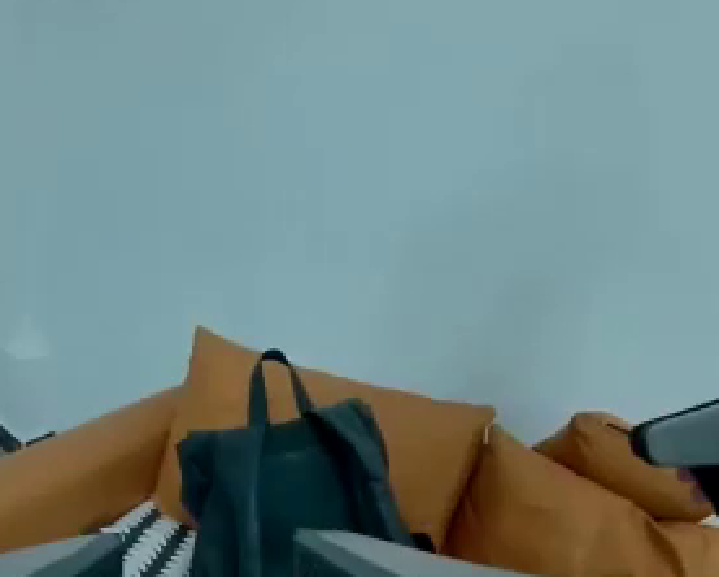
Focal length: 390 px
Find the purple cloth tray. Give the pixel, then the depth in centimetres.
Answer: can't see any purple cloth tray
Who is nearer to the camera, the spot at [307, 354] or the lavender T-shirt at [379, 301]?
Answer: no lavender T-shirt in view
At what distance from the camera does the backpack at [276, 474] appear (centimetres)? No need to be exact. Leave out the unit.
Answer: 38
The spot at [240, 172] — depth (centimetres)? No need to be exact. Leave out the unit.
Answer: 83
